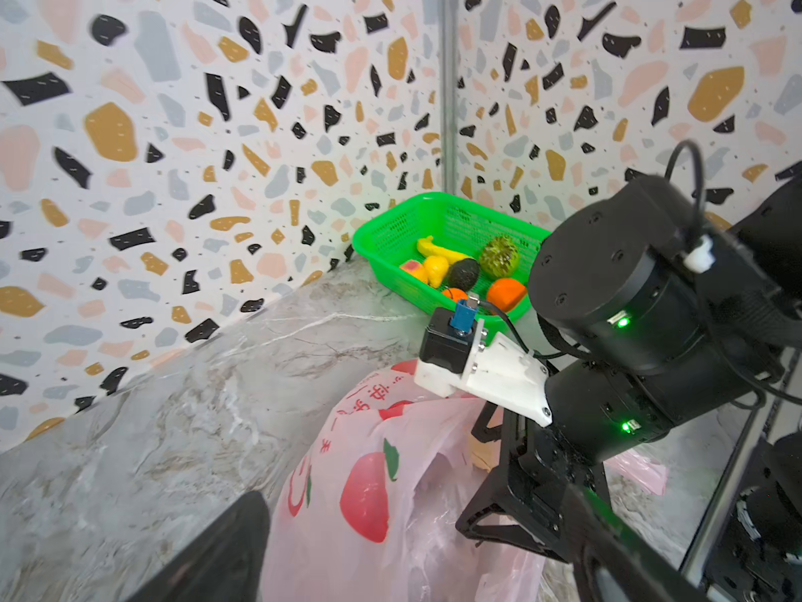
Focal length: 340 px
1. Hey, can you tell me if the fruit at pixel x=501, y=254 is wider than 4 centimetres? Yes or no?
Yes.
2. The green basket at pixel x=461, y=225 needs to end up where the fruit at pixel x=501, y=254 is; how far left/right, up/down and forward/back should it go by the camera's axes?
Right: 5.9 centimetres, down: 8.4 centimetres, back: 12.4 centimetres.
